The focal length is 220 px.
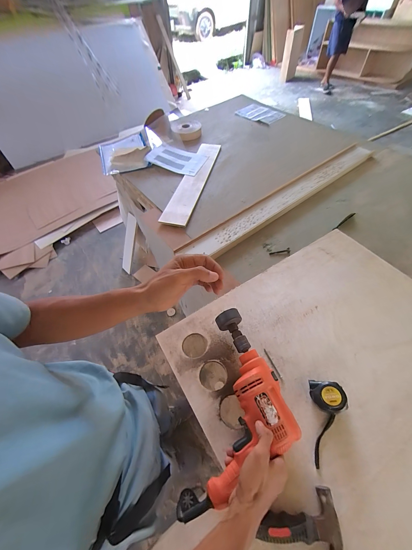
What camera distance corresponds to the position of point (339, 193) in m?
0.957

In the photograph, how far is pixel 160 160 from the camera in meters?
1.169

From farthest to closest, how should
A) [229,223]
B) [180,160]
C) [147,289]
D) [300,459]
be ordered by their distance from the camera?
1. [180,160]
2. [229,223]
3. [300,459]
4. [147,289]

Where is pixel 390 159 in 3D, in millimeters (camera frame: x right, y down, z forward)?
(901, -564, 1084)

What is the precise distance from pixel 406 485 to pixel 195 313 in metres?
0.521

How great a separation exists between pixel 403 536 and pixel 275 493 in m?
0.237

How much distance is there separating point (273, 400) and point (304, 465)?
0.439 feet

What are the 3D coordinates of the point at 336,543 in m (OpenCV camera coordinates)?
(0.204, 0.418, 0.346)

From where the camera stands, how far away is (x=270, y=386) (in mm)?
439

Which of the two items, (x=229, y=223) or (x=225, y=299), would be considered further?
(x=229, y=223)

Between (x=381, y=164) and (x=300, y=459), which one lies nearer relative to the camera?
(x=300, y=459)

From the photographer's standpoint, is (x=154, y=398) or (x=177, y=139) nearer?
(x=154, y=398)

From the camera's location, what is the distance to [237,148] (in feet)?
4.134

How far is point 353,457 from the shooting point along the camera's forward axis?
42.2 centimetres

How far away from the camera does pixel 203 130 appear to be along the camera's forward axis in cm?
131.3

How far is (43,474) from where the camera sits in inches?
8.92

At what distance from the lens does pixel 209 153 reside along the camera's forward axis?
1.200m

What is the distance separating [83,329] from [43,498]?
215mm

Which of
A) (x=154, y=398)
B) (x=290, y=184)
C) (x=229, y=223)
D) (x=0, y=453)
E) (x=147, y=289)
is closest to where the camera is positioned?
(x=0, y=453)

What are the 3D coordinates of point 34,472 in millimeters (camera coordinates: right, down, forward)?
(-168, 193, 217)

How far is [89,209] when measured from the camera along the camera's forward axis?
206.3 cm

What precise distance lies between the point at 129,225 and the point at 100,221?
652mm

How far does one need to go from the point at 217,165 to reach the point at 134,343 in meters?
1.168
